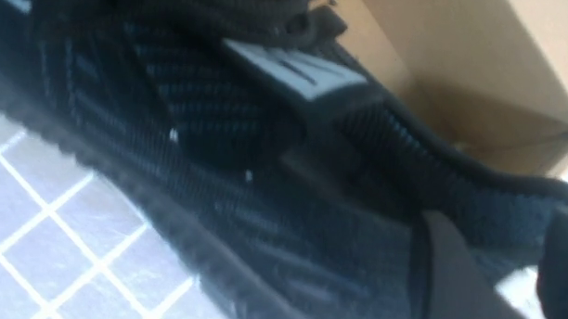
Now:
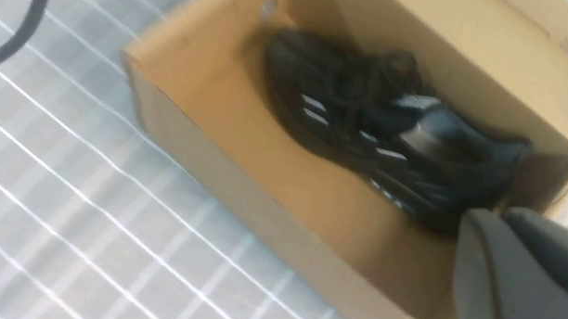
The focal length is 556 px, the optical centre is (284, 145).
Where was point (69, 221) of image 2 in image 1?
out of view
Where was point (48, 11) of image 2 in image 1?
out of view
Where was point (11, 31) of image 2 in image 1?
out of view
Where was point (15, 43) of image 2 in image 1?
out of view
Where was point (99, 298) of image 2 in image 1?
out of view
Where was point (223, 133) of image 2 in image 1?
out of view
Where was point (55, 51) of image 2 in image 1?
out of view
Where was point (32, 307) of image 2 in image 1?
out of view
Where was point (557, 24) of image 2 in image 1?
out of view
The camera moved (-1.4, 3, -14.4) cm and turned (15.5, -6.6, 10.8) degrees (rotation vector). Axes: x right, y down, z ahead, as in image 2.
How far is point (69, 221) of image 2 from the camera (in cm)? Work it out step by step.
Match in image 1: out of view, so can't triangulate
Depth ≈ 50.0 cm
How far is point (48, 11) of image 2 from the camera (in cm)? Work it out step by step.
Match in image 1: out of view, so can't triangulate
Depth ≈ 58.2 cm
